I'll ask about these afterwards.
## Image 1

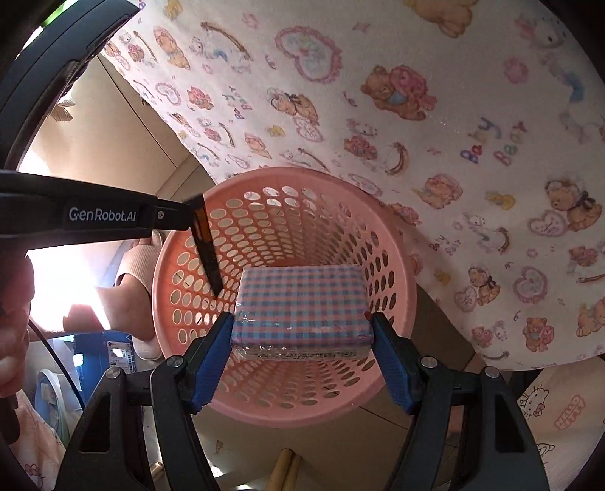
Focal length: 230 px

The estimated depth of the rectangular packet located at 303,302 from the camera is 120 mm.
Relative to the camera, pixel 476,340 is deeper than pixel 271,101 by 33 mm.
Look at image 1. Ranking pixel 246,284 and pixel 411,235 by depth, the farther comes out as pixel 411,235.
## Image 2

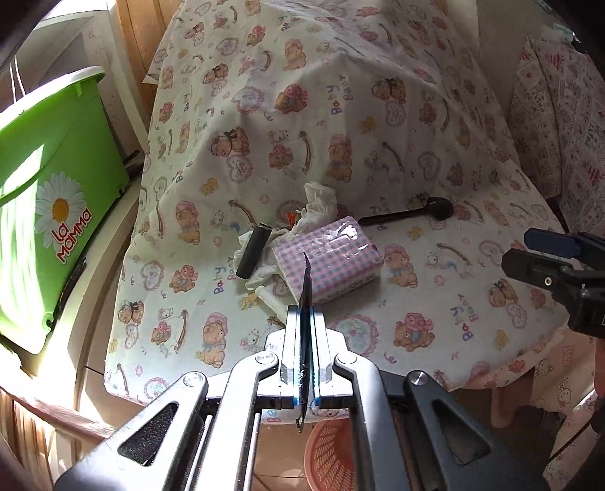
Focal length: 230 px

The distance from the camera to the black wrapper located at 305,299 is 125 mm.
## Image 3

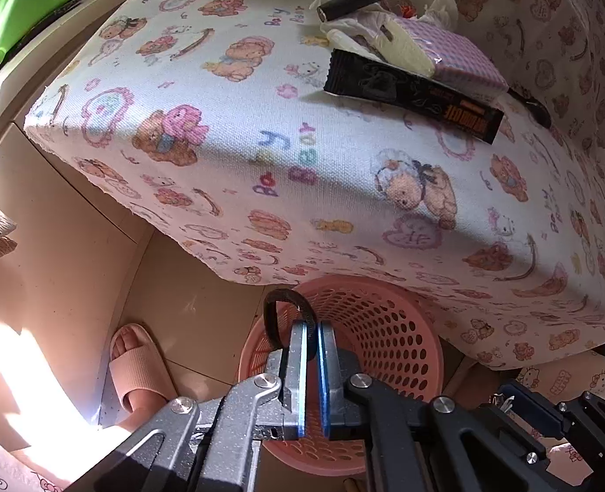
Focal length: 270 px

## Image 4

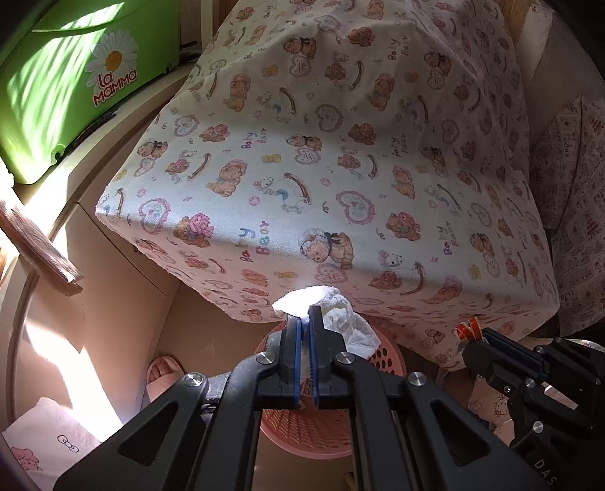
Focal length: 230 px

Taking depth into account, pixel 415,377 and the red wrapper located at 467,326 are 73 mm apart.
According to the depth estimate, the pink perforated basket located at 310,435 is 313 mm from the camera.
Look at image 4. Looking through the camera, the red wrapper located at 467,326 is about 107 mm away.
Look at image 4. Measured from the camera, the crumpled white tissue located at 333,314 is 128 mm away.
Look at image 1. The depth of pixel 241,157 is 245 mm.
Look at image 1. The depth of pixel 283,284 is 129 mm.
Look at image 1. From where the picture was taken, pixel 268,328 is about 108 mm away.
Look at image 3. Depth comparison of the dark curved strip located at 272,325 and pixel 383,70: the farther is the dark curved strip located at 272,325.
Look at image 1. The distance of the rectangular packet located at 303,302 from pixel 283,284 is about 16 mm.
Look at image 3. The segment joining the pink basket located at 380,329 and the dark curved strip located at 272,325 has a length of 298 mm.
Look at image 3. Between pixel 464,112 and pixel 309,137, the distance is 85 mm.
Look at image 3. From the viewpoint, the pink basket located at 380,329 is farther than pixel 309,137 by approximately 297 mm.
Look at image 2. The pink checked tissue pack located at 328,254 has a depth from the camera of 174 mm.
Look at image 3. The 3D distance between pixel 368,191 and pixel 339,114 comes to 38 mm.
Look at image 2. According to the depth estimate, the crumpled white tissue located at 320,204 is 206 mm from the camera.
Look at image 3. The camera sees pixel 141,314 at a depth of 443 mm.
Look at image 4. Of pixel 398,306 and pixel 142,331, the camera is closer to pixel 398,306.
